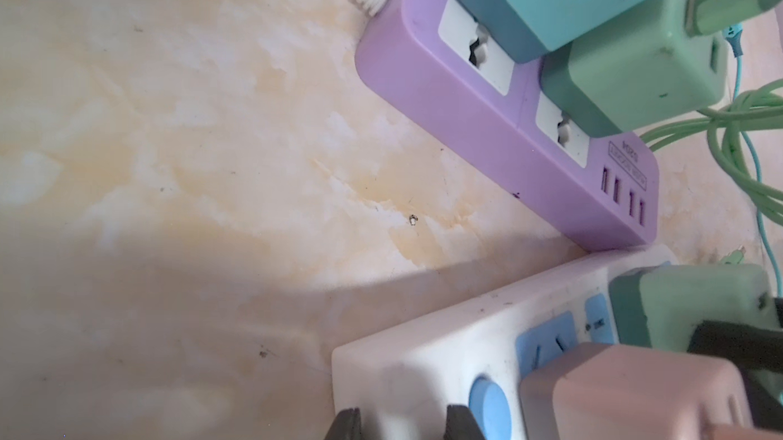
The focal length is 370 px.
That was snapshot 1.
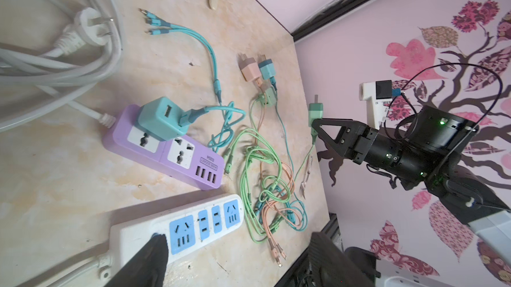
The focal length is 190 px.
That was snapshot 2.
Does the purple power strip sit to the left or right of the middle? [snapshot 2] left
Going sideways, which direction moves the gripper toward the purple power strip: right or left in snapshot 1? right
